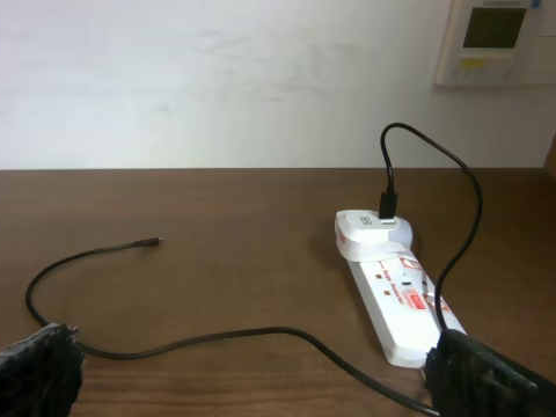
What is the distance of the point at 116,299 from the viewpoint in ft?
1.126

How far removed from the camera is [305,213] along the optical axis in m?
0.502

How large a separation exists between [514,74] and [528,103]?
6.4 cm

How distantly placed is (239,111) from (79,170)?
0.277 meters

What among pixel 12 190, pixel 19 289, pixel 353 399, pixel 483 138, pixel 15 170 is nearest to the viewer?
pixel 353 399

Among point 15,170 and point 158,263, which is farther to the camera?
point 15,170

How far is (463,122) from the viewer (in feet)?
2.056

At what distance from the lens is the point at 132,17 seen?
0.497m

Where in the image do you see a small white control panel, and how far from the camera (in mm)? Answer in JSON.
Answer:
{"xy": [498, 42], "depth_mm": 561}

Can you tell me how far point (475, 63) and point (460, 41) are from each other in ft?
0.144

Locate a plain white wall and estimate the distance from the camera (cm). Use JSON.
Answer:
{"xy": [180, 80], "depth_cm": 54.5}

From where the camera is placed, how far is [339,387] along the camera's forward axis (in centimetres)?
27.9

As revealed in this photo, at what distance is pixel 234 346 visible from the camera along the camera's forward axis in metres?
0.305

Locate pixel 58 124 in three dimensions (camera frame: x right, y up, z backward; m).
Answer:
(-0.337, 0.129, -0.556)

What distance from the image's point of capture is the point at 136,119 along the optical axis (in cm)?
56.5

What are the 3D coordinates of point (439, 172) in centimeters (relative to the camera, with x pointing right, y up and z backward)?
(27.2, 6.2, -64.9)

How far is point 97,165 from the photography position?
1.951 feet

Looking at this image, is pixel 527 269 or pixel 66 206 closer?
pixel 527 269

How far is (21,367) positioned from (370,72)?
1.913 feet
